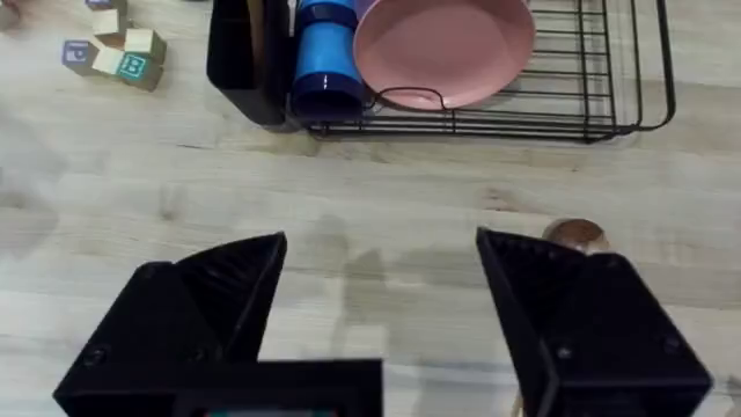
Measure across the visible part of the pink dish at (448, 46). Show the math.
True span ≈ 17.4 cm
Edge pixels: (354, 55), (529, 55)
Span in pixels = 529 − 354 = 175 px
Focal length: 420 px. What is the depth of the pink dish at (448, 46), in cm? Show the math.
Distance = focal length × true span / span in pixels = 420 × 17.4 / 175 = 41.8 cm
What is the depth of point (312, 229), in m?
0.486
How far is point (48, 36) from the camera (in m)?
0.526
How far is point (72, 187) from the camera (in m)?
0.490
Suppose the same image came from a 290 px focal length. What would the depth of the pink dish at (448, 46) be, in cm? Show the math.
Distance = focal length × true span / span in pixels = 290 × 17.4 / 175 = 28.8 cm
